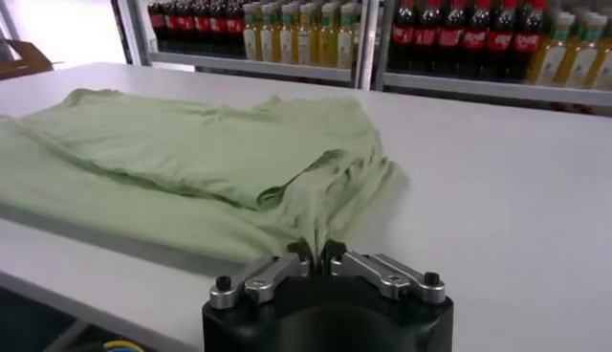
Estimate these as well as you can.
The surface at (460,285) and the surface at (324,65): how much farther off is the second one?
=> 90.2 cm
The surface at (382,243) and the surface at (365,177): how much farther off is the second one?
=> 6.6 cm
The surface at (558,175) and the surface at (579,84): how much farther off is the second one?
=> 53.5 cm
